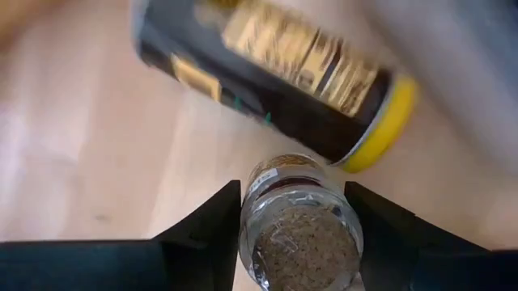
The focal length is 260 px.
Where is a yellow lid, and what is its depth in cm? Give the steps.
Pixel: (396, 112)
Edge pixels: (356, 172), (413, 82)
Apparent size = √((413 - 356)² + (172 - 82)²) = 107 px
Actual size ≈ 4.1 cm
Depth = focal length · actual size / apparent size = 260 · 4.1 / 107 = 10.0 cm
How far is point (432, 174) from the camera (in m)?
0.148
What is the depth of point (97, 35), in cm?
14.1
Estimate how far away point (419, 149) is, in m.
0.146
